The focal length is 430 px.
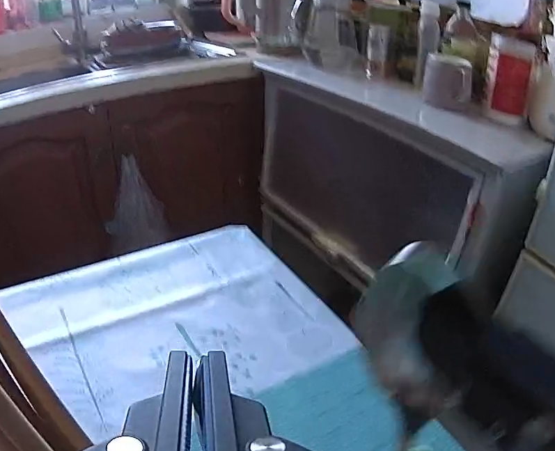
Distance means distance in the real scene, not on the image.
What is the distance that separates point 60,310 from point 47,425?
1.035 ft

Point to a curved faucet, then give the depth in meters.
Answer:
(78, 22), 0.946 meters

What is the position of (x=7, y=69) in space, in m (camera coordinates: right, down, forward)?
(-0.724, -0.451, 0.956)

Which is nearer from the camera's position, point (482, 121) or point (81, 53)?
point (482, 121)

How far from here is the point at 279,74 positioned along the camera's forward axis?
2.659 feet

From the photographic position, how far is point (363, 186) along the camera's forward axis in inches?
28.53

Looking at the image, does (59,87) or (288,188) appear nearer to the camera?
(59,87)

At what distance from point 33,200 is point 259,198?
1.726ft

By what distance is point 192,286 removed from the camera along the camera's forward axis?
1.339 ft

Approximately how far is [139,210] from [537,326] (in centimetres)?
76.3

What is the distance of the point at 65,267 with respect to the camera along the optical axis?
82.5 centimetres

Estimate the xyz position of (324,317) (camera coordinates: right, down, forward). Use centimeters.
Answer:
(4.4, 8.2, 38.4)

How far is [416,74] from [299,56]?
29.6 centimetres

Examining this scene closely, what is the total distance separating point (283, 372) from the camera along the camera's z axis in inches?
12.92

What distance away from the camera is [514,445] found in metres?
0.07

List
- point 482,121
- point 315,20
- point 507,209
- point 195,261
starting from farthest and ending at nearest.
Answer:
point 315,20, point 482,121, point 507,209, point 195,261

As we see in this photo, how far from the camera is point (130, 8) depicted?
1.15 m

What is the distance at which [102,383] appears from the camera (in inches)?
11.75
